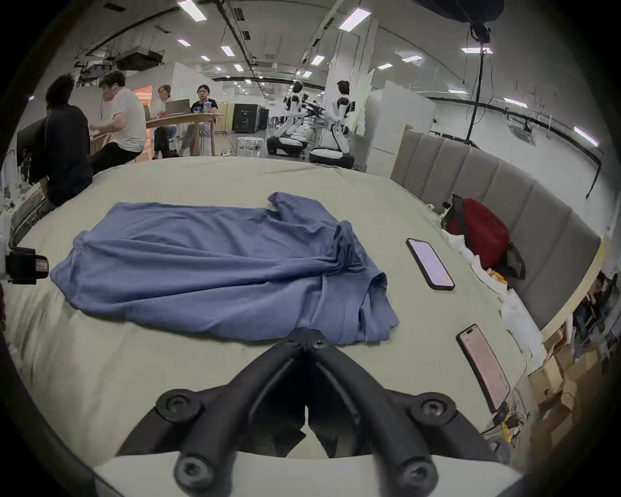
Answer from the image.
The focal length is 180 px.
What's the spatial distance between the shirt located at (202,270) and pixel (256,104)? roughly 311.6 inches
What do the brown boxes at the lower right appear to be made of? They appear to be made of cardboard.
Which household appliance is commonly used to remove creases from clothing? An iron
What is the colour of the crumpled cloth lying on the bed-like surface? Muted blue
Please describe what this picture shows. A wide-angle view shows a black gripper above a pale, bed-like surface holding a rumpled cloth and two phones, with people seated and white robots standing in a large room beyond.
